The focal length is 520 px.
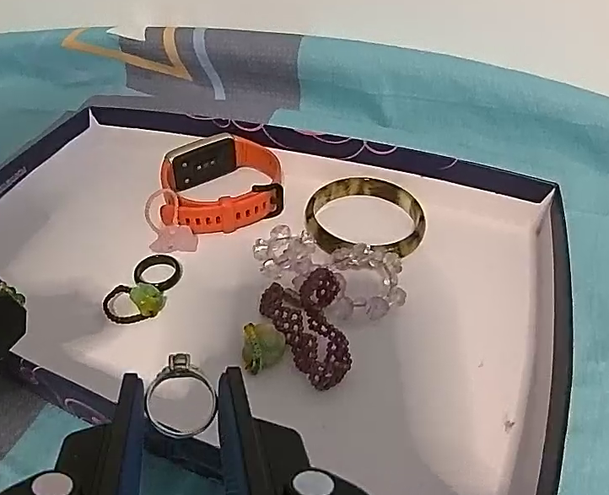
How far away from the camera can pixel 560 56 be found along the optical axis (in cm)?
31.2

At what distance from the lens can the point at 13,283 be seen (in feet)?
0.75

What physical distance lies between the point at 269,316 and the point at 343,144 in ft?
0.36

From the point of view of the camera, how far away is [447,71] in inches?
13.33

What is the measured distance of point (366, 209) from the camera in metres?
0.28

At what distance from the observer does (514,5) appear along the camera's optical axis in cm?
30.5

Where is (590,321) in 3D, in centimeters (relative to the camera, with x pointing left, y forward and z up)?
(-13.9, 21.9, -3.3)

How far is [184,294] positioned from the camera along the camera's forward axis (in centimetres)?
22.7

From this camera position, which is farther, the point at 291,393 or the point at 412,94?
the point at 412,94

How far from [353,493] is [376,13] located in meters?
0.34

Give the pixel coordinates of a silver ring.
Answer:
[177,403]

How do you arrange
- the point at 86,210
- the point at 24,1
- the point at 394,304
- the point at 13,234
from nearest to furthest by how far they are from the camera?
the point at 394,304 → the point at 13,234 → the point at 86,210 → the point at 24,1

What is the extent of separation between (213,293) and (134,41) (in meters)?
0.29

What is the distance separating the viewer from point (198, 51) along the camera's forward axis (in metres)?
0.39

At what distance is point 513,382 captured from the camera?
0.19 meters

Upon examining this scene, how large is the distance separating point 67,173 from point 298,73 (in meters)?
0.18

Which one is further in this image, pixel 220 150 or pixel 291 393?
pixel 220 150

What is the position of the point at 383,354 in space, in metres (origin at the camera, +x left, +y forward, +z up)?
(-0.033, 0.205, -0.042)
